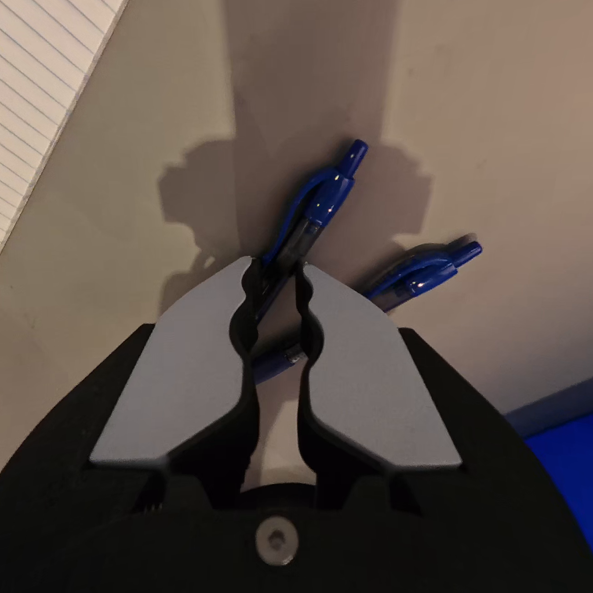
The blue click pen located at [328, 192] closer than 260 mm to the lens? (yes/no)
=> Yes
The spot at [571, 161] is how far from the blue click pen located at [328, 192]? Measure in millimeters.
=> 80
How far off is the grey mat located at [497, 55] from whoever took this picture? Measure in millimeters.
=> 103
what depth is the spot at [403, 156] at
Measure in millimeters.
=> 119
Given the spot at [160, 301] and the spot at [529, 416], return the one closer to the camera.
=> spot at [160, 301]
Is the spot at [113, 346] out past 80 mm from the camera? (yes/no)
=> Yes
